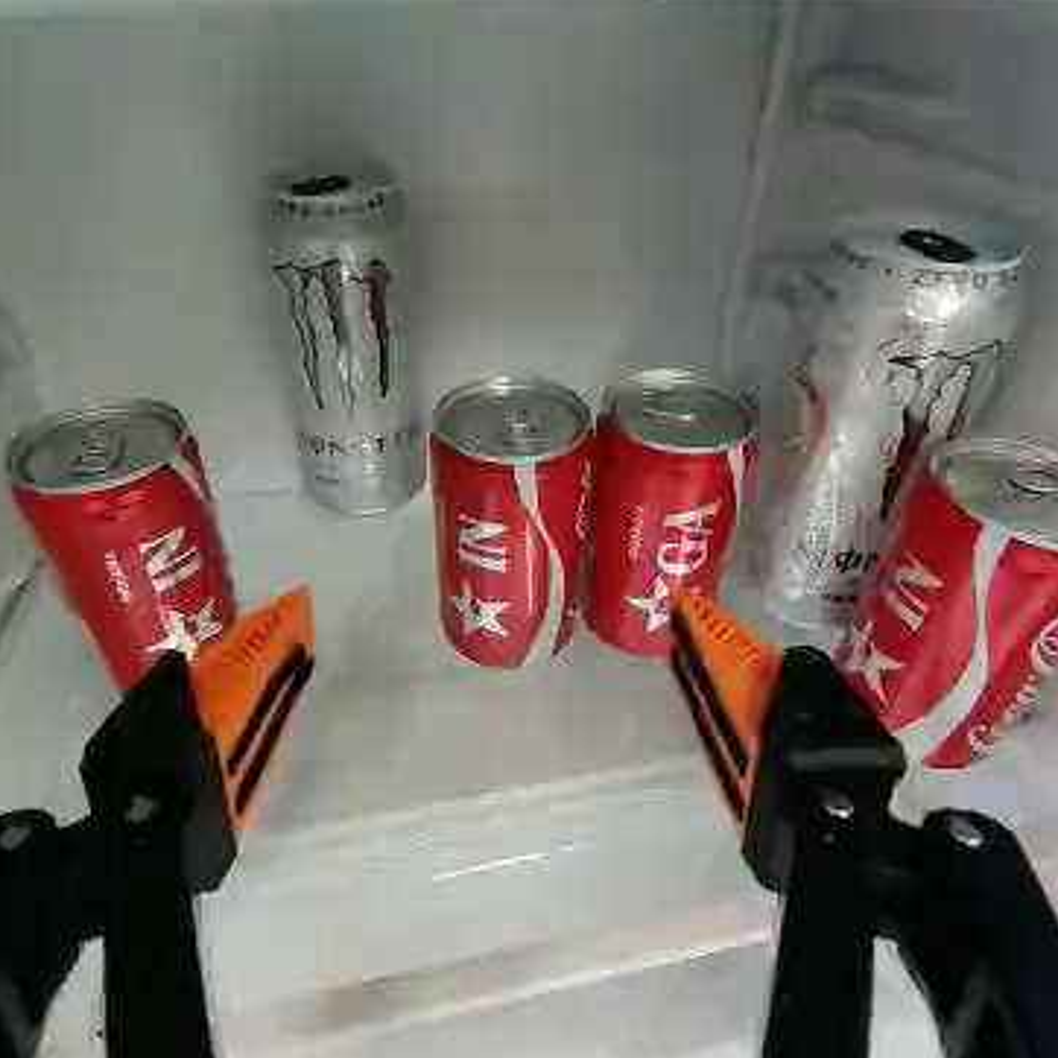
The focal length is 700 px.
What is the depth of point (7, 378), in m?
0.318
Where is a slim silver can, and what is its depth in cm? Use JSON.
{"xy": [346, 358], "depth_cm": 30.1}
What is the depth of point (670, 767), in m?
0.247
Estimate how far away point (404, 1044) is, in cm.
18.4
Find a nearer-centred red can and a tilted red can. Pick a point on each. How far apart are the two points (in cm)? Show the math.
Nearer-centred red can: pixel (512, 536), depth ≈ 23.6 cm
Tilted red can: pixel (998, 609), depth ≈ 19.8 cm
Offset in the image plane ≈ 13.8 cm
Depth offset = 23.6 - 19.8 = 3.8 cm
Total distance = sqrt(offset in the image plane^2 + depth offset^2) = sqrt(13.8^2 + 3.8^2) = 14.3 cm
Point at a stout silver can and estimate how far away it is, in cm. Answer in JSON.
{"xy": [889, 410], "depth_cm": 22.6}
